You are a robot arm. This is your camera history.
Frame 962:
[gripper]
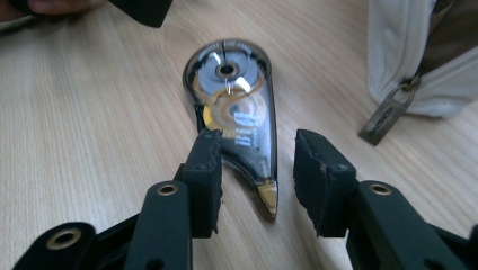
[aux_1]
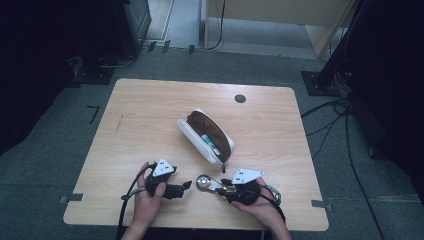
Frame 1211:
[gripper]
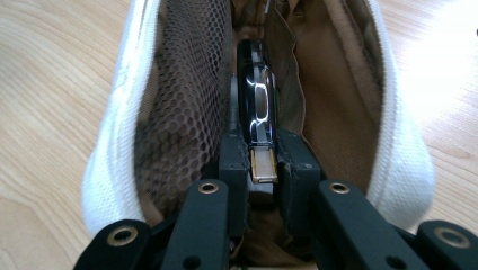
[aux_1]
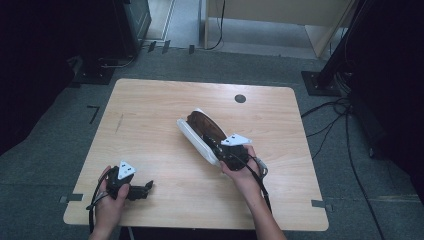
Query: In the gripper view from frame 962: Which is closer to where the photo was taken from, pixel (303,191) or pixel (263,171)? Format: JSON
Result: {"result": "pixel (303,191)"}
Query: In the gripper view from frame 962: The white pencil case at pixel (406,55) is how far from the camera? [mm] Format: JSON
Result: {"result_mm": 93}
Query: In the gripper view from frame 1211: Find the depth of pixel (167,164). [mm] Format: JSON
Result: {"result_mm": 78}
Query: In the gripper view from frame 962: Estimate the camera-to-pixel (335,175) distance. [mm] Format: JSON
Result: {"result_mm": 67}
